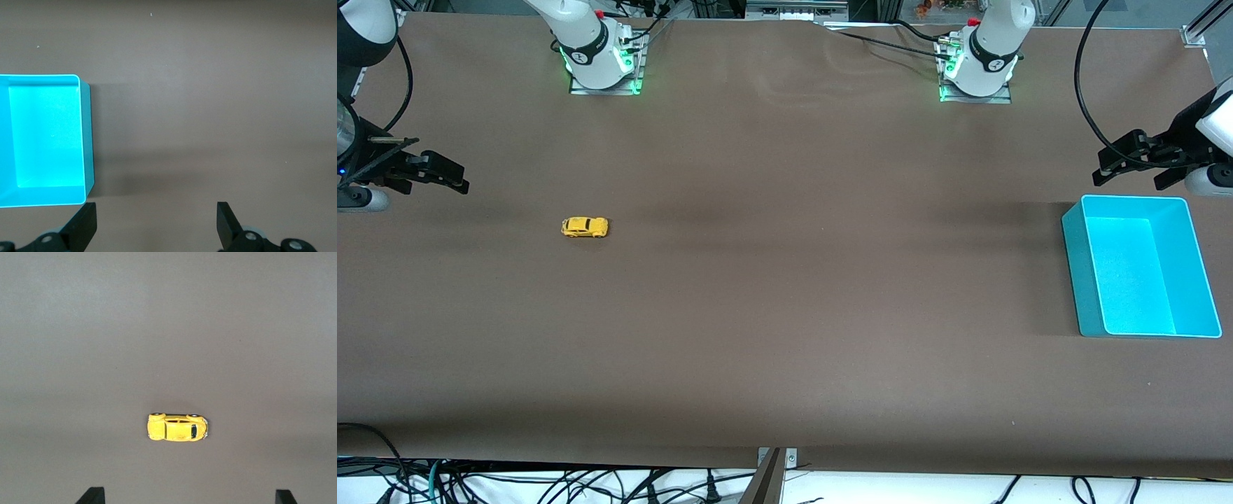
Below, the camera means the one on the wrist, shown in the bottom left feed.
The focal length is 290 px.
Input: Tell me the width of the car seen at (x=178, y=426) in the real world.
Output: Maybe 48 mm.
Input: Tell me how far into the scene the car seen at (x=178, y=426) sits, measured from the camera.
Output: About 506 mm from the camera.
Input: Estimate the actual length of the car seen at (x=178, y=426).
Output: Roughly 109 mm.
